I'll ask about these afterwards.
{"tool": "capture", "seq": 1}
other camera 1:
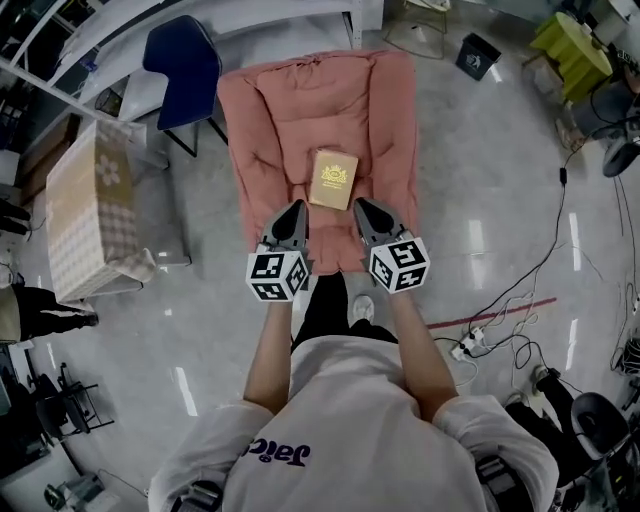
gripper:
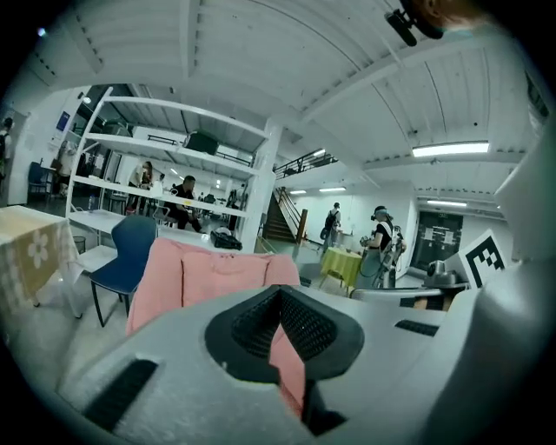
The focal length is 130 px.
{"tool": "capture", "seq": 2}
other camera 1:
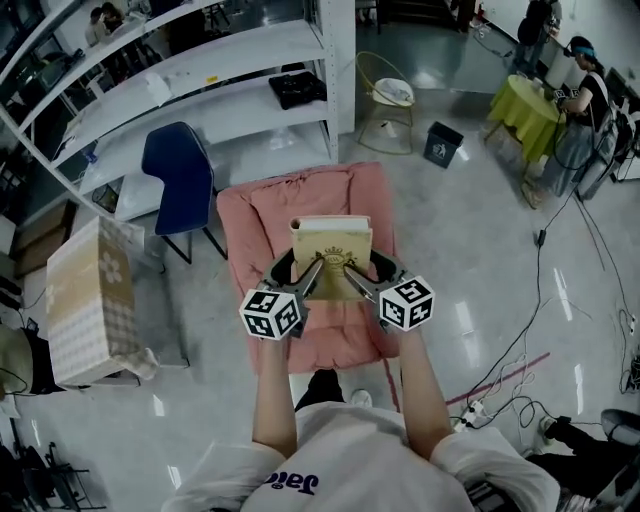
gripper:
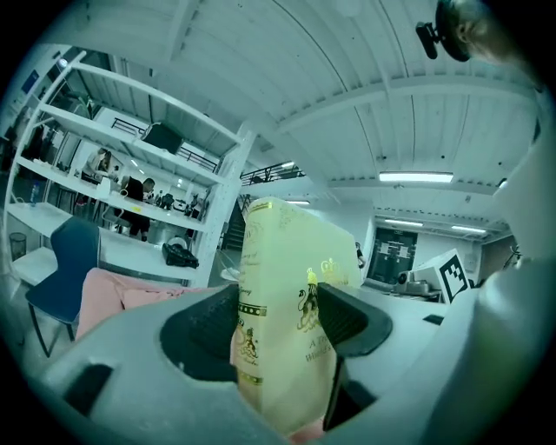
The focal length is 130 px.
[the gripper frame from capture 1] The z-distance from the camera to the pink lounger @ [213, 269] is 47.2 cm.
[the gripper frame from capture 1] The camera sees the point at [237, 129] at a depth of 113.4 cm.
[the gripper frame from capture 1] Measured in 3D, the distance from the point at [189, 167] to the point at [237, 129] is 78.7 cm.
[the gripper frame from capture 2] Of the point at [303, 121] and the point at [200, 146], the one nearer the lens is the point at [200, 146].
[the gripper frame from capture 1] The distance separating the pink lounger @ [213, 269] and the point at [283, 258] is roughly 33.6 cm.
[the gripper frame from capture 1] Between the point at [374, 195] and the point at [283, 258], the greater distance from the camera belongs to the point at [374, 195].
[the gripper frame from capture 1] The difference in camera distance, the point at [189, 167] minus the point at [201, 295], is 98.7 cm.
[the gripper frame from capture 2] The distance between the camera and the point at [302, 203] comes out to 470.9 cm.
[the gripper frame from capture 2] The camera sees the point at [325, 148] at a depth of 212.8 cm.
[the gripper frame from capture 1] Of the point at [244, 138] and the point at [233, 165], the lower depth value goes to the point at [233, 165].
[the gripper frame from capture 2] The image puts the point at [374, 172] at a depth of 221.2 cm.
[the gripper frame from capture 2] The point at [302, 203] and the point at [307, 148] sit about 256.6 cm from each other.
